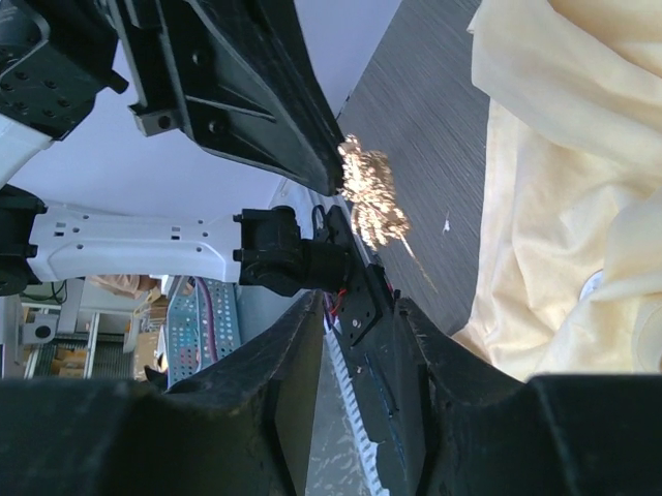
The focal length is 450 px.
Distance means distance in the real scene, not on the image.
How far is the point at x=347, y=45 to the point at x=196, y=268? Roughly 41.7 cm in a straight line.
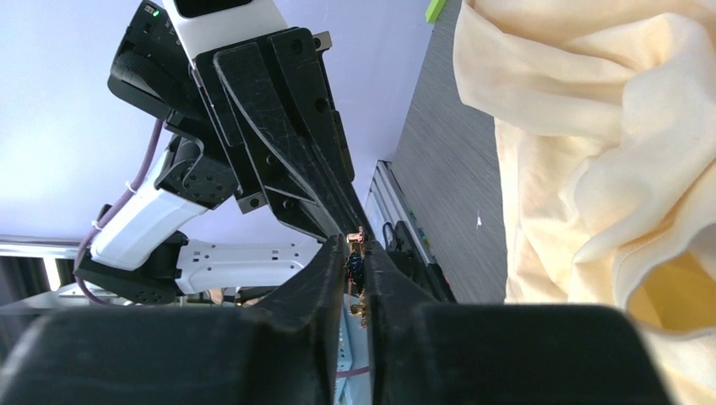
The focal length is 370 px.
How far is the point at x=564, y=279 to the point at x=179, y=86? Roughly 32.0 cm in a straight line.
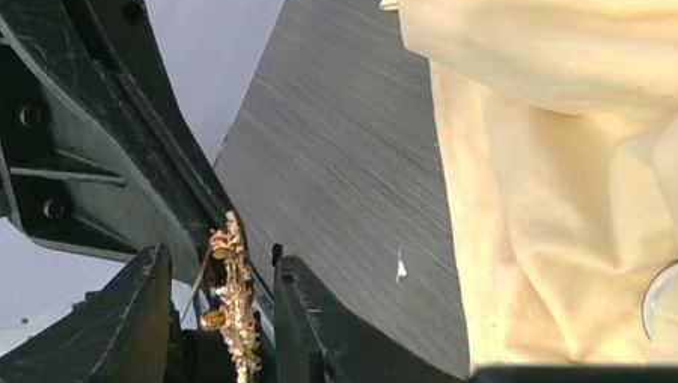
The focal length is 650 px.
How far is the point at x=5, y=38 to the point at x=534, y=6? Roughly 23.2 cm in a straight line.
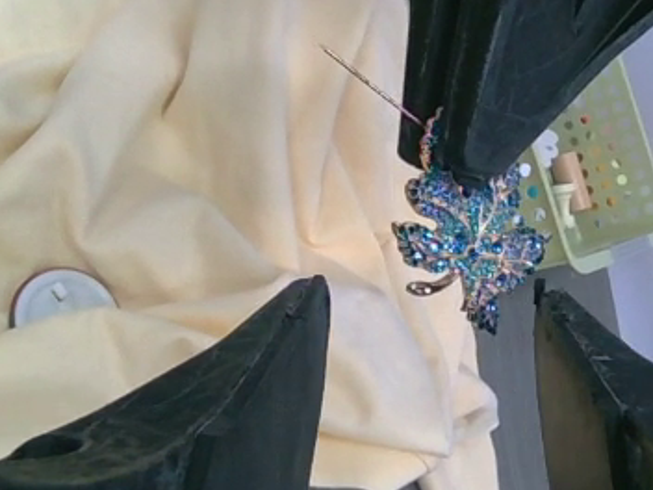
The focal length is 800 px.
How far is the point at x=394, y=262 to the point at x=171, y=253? Roughly 12.3 cm in a straight line.
